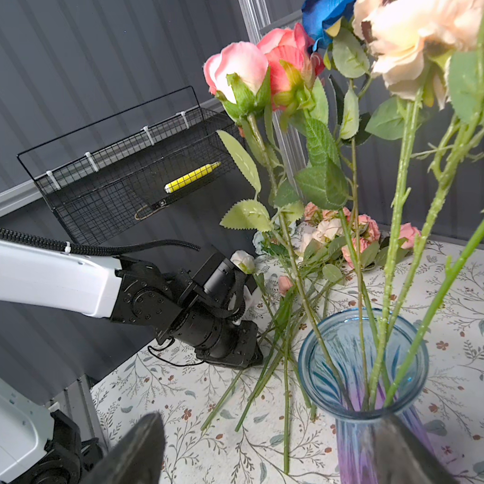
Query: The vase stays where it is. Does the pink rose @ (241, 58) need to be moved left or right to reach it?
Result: Right.
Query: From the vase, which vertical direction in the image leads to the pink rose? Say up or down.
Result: Up.
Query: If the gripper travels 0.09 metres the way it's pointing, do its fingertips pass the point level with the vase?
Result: Nope.
